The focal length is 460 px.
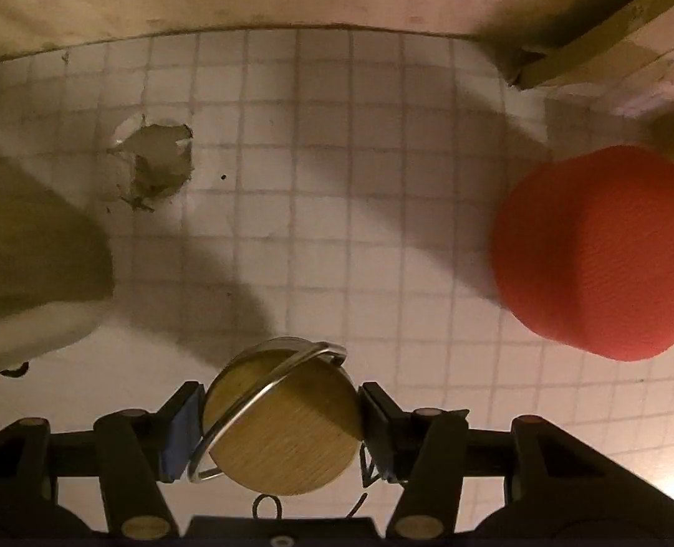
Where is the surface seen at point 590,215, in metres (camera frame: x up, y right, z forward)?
(0.019, 0.082, 0.134)

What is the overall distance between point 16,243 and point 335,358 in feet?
0.386

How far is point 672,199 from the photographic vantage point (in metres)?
0.133

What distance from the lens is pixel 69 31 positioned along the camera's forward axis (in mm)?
188

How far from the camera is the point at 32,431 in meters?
0.071

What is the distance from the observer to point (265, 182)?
0.690 ft

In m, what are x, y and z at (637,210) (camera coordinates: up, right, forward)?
(0.021, 0.102, 0.133)

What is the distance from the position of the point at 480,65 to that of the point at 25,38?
0.781 ft

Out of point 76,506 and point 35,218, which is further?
point 76,506

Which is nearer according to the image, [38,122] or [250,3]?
[250,3]

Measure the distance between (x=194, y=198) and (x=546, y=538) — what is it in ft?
0.648

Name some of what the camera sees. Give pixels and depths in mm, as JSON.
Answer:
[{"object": "cap", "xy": [285, 431], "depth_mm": 128}]

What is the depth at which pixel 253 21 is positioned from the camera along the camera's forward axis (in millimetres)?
202

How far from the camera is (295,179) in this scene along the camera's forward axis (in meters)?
0.211

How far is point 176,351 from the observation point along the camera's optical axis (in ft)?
0.697

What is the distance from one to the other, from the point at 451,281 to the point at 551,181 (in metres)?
0.069

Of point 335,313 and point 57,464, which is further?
point 335,313

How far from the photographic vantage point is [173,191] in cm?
20.9
